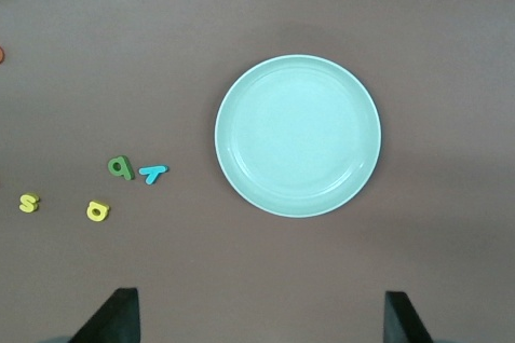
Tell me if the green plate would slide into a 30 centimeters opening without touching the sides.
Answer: yes
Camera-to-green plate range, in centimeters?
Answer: 51.7
